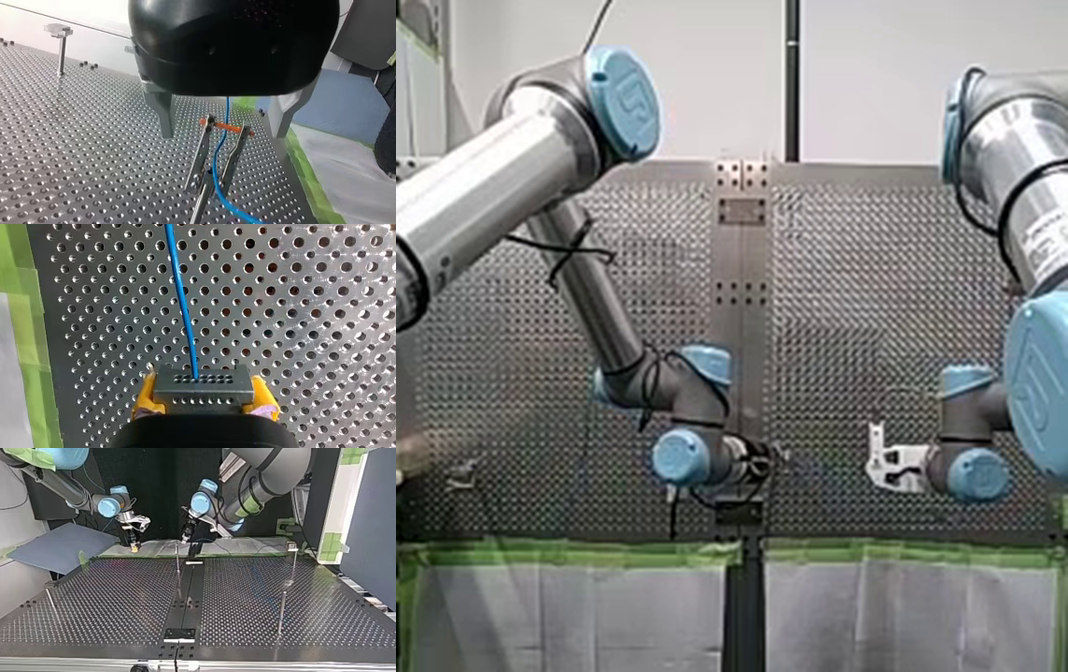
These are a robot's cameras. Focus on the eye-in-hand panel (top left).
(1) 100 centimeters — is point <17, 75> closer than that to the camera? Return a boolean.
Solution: True
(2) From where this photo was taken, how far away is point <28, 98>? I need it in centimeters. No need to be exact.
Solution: 52
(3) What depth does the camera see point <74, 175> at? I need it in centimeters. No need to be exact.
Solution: 36
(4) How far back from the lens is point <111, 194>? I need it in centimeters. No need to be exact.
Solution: 34
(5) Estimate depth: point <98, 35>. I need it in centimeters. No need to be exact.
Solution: 124
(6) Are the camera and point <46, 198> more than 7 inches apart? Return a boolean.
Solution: True
